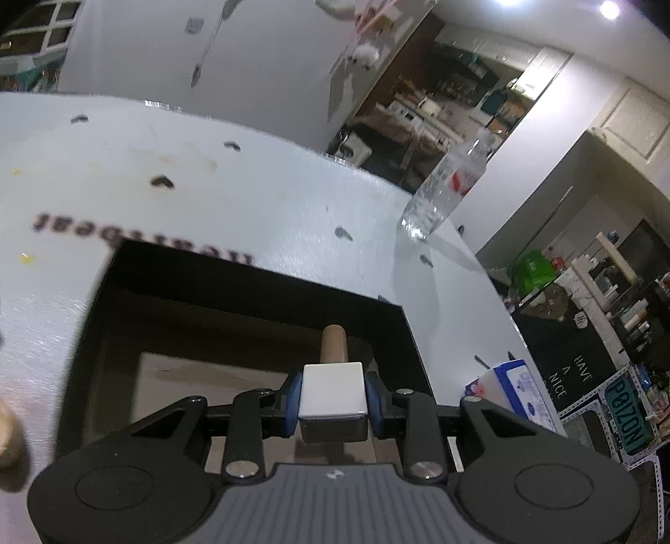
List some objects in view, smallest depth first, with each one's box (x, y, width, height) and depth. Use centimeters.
- black open box: [56, 240, 376, 216]; 17.8 cm
- blue and white box: [465, 359, 91, 73]; 27.4 cm
- clear plastic bottle: [400, 128, 95, 112]; 43.2 cm
- black sign: [513, 301, 103, 110]; 114.8 cm
- green plastic bag: [508, 251, 50, 48]; 161.5 cm
- beige round object: [418, 98, 24, 19]; 224.1 cm

